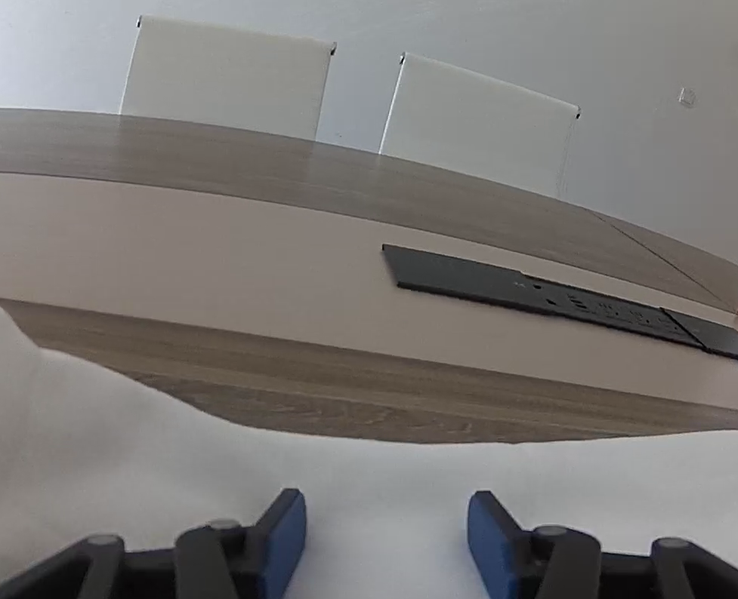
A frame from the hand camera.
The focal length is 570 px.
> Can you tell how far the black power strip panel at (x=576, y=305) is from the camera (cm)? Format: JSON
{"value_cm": 44.9}
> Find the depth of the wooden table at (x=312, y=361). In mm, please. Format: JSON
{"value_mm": 272}
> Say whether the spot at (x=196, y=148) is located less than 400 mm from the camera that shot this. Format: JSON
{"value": false}
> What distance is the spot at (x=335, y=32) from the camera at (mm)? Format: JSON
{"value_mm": 1965}
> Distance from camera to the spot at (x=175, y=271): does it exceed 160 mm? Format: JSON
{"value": true}
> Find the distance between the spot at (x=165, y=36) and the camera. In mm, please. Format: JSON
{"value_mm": 943}
